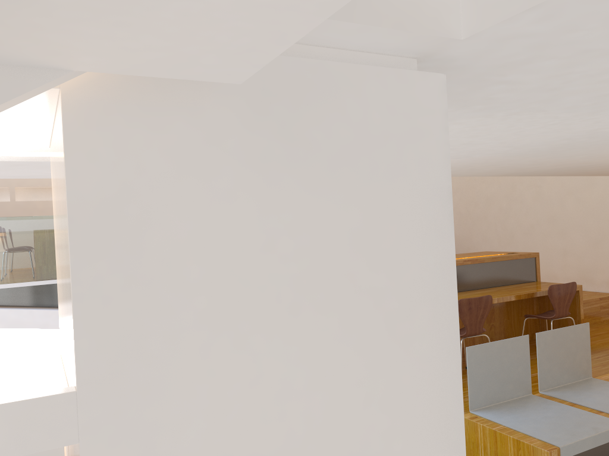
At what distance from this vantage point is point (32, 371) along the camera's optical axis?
0.70 meters

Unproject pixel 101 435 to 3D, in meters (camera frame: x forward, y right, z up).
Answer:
(0.50, -0.19, -0.20)

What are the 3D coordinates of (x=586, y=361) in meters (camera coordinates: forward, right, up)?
(3.12, 1.66, -0.79)

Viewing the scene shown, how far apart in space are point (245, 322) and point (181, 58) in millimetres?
276

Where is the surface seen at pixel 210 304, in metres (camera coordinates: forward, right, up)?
(0.55, -0.10, -0.08)

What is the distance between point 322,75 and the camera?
2.02 feet

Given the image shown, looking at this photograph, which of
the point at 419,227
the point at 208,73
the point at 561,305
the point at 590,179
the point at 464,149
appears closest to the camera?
the point at 208,73

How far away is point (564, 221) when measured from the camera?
7.04 metres

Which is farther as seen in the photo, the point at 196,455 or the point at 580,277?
the point at 580,277

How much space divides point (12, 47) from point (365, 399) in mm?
507

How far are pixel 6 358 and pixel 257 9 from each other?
2.30ft

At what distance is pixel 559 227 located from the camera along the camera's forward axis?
7.11m

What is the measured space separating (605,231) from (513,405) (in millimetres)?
4706

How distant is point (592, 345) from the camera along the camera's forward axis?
522cm

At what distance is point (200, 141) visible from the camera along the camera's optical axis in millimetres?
546

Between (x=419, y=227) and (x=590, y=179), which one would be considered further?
(x=590, y=179)

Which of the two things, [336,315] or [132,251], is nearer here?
[132,251]

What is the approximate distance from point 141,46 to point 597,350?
18.6 feet

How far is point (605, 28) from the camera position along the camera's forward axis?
0.64 metres

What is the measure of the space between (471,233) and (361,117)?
8327 mm

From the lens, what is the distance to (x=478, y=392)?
272 cm

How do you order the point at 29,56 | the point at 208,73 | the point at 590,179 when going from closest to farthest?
the point at 29,56 → the point at 208,73 → the point at 590,179

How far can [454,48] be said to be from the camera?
0.69m
